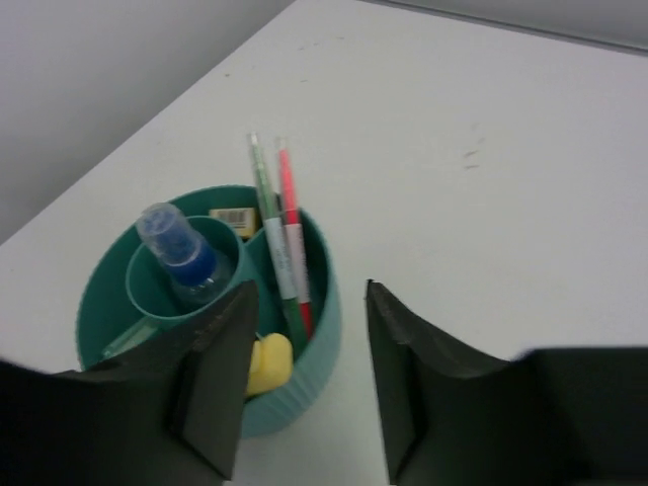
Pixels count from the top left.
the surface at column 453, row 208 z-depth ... 35.1 cm
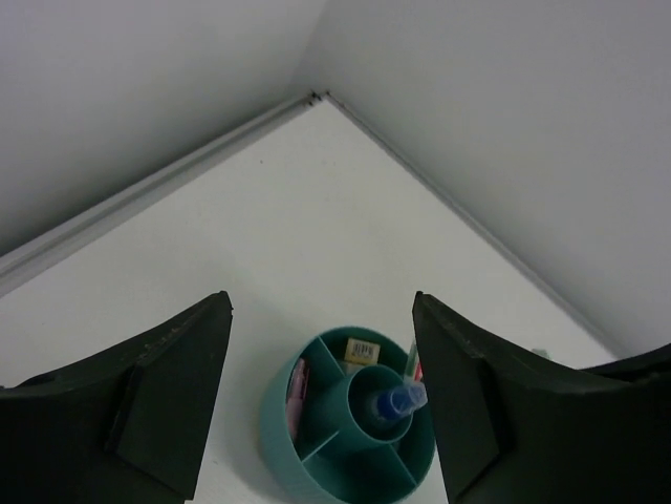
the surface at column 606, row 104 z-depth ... 59.9 cm
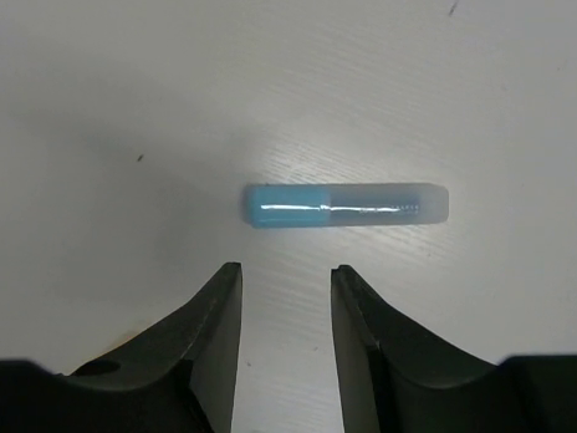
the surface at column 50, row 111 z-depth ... 26.9 cm
